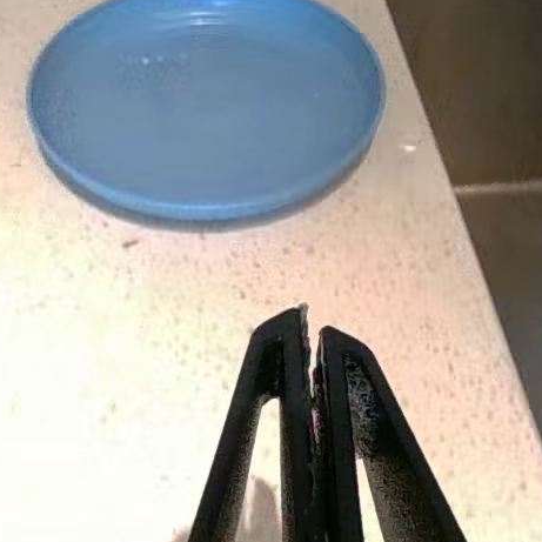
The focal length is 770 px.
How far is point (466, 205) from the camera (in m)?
0.716
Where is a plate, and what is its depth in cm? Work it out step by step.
Pixel: (203, 99)
Endpoints: (27, 102), (383, 102)
Size in the image = 383 - 27 = 356 px
True size ≈ 20.5 cm
Depth = focal length * true size / size in the image = 770 * 20.5 / 356 = 44.3 cm
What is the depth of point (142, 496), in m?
0.326
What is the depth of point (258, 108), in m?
0.460
